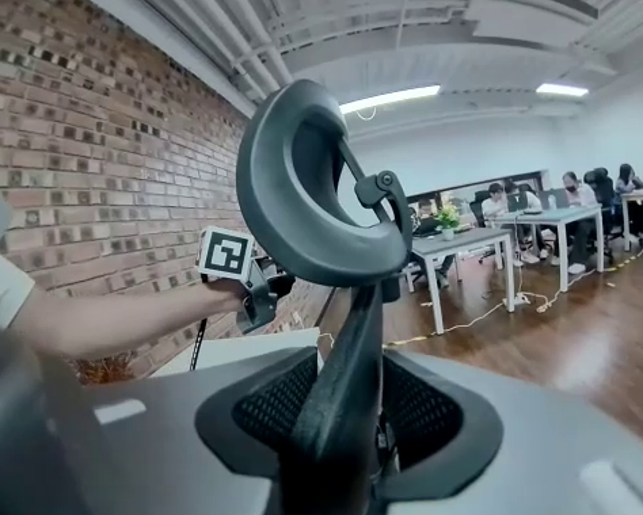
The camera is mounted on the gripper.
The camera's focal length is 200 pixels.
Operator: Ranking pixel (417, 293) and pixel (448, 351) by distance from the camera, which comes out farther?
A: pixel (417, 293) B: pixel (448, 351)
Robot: A: pixel (417, 293)
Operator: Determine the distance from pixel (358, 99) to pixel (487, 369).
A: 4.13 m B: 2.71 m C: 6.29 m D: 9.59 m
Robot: B: 2.71 m
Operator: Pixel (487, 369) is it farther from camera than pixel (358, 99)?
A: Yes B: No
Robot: B: No
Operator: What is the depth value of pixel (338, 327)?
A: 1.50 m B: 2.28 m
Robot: B: 2.28 m
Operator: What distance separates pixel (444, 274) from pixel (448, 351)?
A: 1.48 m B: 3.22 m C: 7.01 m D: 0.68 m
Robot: A: 1.48 m
